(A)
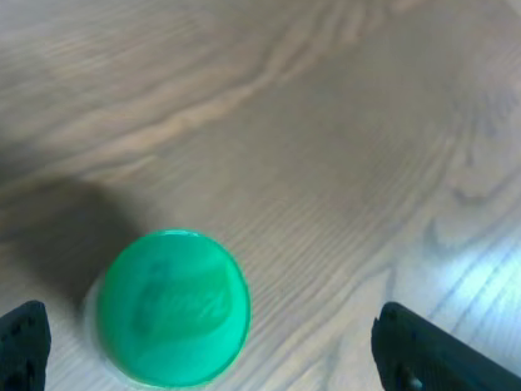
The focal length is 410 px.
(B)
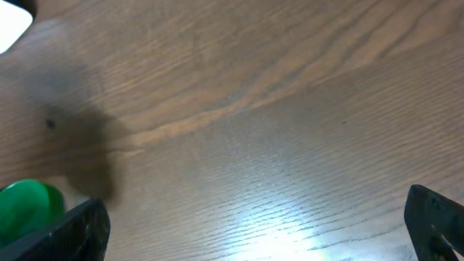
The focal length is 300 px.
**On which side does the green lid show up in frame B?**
left

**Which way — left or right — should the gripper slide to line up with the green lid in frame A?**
left

